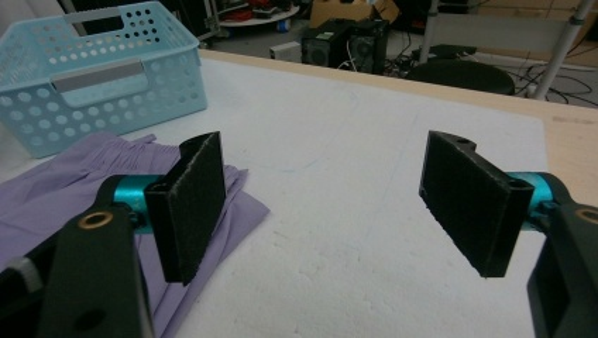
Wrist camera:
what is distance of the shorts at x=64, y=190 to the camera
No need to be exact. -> 27 centimeters.
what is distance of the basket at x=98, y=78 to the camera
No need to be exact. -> 30 centimeters.
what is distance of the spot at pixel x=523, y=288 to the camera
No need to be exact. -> 19 centimeters.
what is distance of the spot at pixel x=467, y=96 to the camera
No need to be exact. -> 41 centimeters.
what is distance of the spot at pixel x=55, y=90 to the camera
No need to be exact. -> 29 centimeters.
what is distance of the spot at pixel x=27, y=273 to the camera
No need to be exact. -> 6 centimeters.
